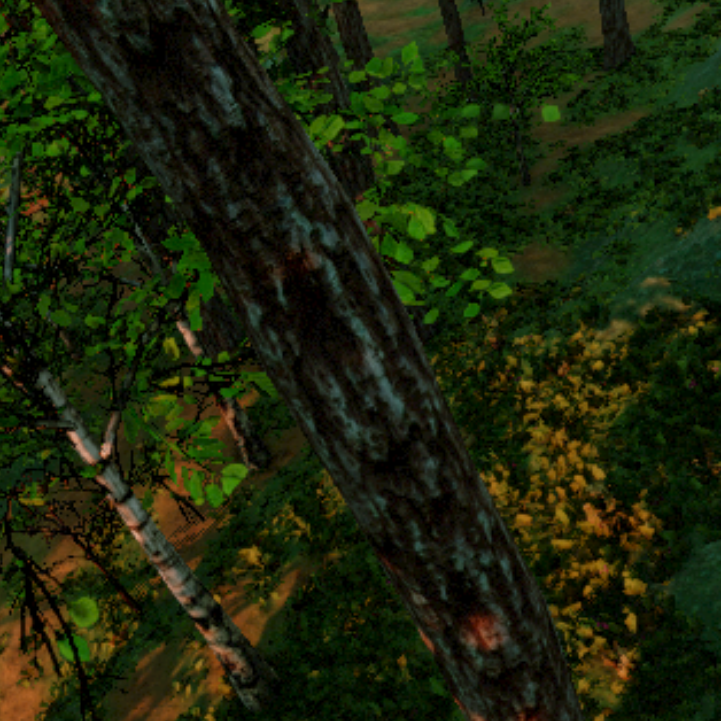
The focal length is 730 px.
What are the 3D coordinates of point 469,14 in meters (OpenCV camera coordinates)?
(5.53, -17.95, 40.01)

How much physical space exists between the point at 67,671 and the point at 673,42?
88.6 feet

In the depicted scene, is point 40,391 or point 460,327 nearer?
point 40,391

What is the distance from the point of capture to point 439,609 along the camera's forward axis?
449cm

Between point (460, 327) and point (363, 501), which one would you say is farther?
point (460, 327)

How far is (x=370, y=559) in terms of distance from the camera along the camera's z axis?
1263 cm

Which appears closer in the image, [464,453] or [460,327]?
[464,453]

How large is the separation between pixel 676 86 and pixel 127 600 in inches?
869

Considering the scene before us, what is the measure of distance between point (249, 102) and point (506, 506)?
385 inches

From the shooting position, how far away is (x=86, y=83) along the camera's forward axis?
10.1 meters

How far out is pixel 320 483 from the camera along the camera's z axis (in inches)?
601

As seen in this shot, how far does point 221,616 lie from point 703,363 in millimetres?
8174

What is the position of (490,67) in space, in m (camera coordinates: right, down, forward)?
(3.43, -7.87, 20.72)

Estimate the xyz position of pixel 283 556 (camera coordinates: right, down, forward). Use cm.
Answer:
(-153, 385, 1402)

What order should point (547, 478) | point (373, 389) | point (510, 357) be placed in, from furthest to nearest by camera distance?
point (510, 357)
point (547, 478)
point (373, 389)

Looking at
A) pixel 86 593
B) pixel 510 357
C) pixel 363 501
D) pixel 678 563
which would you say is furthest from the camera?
pixel 86 593

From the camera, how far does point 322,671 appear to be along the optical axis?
1119cm

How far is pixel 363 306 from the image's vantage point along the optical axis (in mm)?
3518

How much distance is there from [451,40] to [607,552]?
24947mm

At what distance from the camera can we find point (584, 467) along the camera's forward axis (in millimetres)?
11546

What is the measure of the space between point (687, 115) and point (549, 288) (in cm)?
605

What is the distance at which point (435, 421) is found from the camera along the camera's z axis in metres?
3.89

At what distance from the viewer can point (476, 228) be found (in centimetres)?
2273
